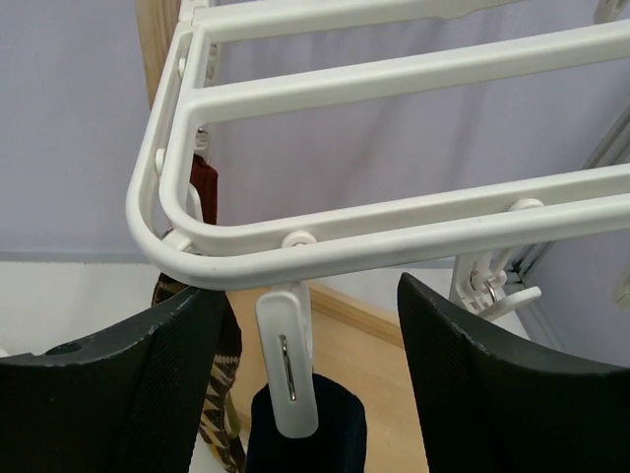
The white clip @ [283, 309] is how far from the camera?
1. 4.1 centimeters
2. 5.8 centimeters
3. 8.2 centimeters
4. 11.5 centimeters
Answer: 4. 11.5 centimeters
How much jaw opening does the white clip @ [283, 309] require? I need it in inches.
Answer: 0.6 inches
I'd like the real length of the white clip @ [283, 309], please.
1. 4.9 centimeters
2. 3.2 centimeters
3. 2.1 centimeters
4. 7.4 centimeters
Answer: 1. 4.9 centimeters
